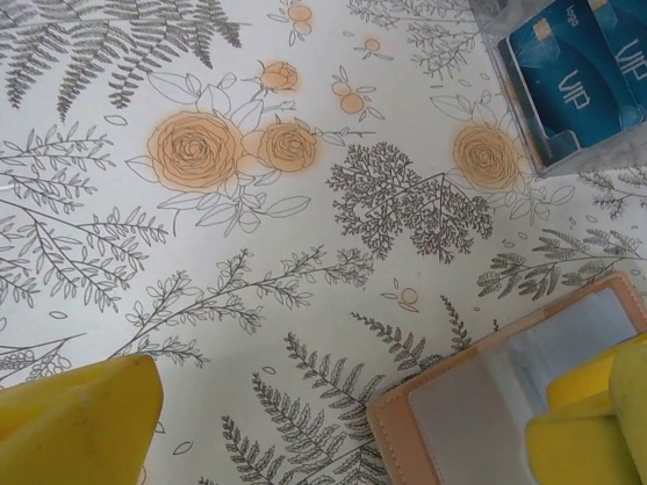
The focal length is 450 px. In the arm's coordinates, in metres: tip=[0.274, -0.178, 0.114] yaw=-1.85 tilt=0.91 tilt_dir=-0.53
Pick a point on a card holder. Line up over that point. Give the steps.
Card holder: at (447, 427)
Where the gripper would land: (309, 391)
Offset right in the picture ≈ 0.058 m
Offset up in the picture ≈ -0.015 m
Picture right, in the arm's axes = (cos(yaw), sin(yaw)) = (cos(-1.85), sin(-1.85)) = (-0.276, -0.961)
Picture up, in the arm's axes = (-sin(yaw), cos(yaw)) = (0.961, -0.276)
Move = offset right × picture right + offset up × picture up = 0.058 × (-0.276, -0.961) + (-0.015) × (0.961, -0.276) = (-0.030, -0.052) m
Goal = tip + move = (0.274, -0.178) + (-0.030, -0.052) = (0.244, -0.230) m
Length of the move = √((-0.030)² + (-0.052)²) = 0.060 m
Lined up before moving (within 0.02 m)? 0.060 ≥ 0.02, so no
